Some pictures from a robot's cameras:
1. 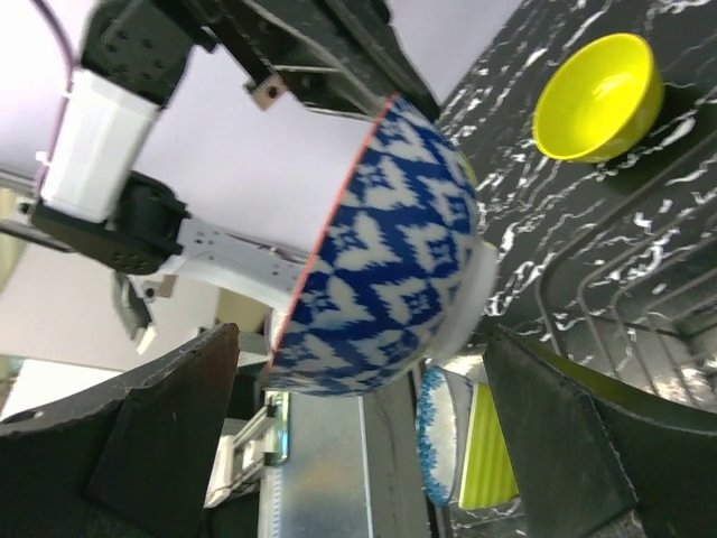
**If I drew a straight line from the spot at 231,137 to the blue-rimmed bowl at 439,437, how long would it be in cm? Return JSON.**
{"answer_cm": 60.6}

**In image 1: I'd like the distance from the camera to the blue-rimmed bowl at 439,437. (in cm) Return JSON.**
{"answer_cm": 42.8}

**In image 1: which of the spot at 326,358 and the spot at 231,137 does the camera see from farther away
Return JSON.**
{"answer": "spot at 231,137"}

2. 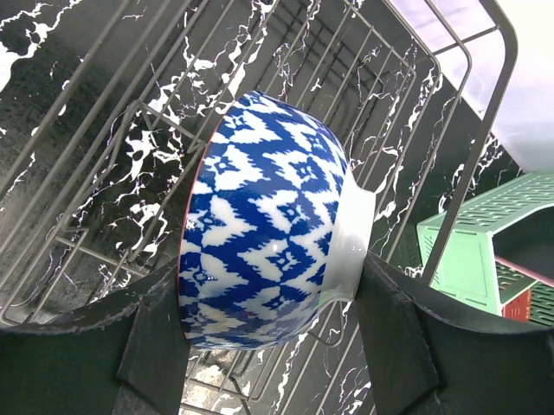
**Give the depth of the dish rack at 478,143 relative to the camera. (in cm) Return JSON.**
{"answer_cm": 28.6}

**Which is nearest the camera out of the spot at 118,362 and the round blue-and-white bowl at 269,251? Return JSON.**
{"answer": "spot at 118,362"}

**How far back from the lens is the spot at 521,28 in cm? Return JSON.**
{"answer_cm": 32.4}

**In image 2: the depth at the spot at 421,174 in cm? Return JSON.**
{"answer_cm": 40.6}

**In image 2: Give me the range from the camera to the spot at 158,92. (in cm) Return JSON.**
{"answer_cm": 26.8}

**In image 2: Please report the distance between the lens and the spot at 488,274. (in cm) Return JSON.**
{"answer_cm": 34.2}

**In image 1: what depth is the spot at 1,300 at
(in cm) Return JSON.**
{"answer_cm": 219.7}

